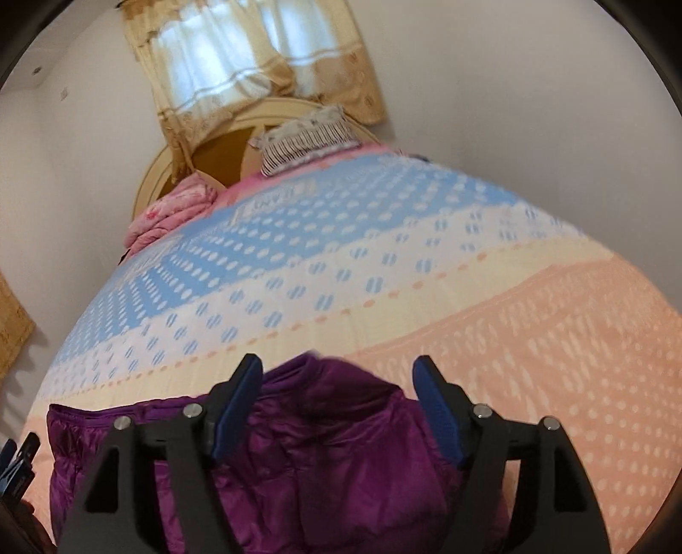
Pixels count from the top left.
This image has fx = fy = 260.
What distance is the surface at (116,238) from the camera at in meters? 1.58 m
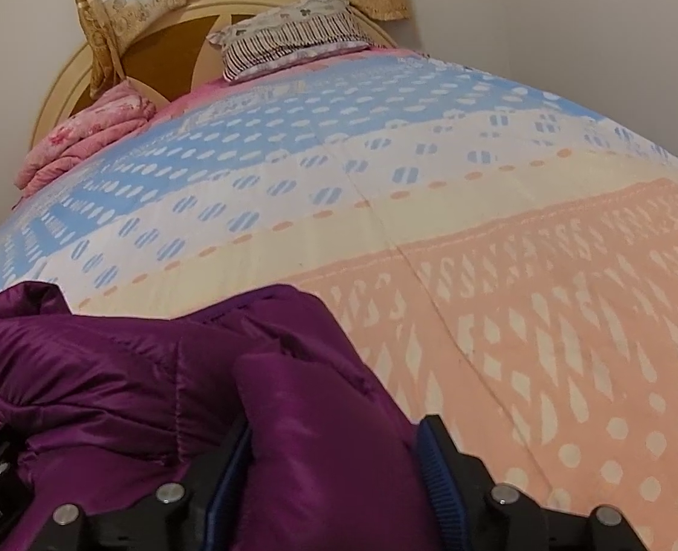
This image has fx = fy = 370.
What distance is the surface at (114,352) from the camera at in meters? 0.11 m
